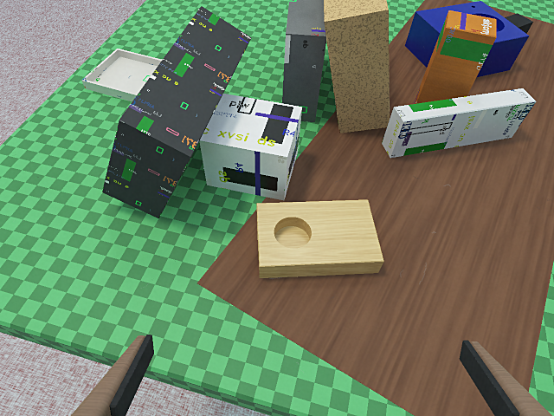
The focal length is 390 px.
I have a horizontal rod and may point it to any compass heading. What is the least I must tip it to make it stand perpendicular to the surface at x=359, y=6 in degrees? 75 degrees.
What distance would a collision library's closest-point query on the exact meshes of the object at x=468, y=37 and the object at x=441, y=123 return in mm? 7 millimetres.
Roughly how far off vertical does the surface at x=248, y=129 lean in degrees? 90 degrees.
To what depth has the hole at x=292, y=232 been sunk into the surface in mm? 12 millimetres.
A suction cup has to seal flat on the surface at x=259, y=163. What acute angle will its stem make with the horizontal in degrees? 0 degrees.
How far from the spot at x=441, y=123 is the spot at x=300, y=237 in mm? 155 millimetres.
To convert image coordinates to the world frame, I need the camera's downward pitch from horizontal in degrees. 53 degrees.
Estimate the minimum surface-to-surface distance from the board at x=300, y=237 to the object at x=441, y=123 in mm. 67 millimetres.
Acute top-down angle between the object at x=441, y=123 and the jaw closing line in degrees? 15 degrees.
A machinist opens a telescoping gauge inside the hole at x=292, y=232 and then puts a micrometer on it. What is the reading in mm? 26 millimetres.
